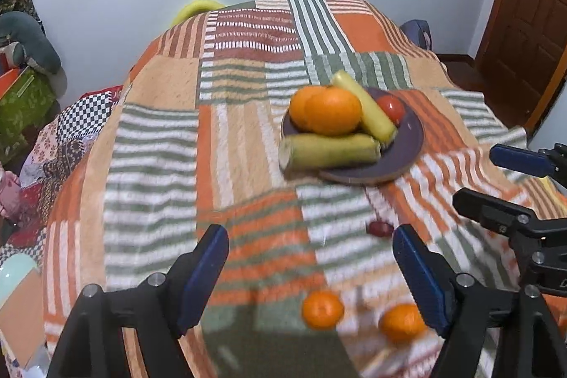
What should the robot do to move the large orange at 332,112 to where the dark plate at 402,153 is? Give the distances along the camera's left/right, up/down and forward/back.
Answer:
9.4 cm right, 4.1 cm down, 5.3 cm forward
is the large orange at 332,112 less than 4 cm across
Return a boolean.
Answer:
False
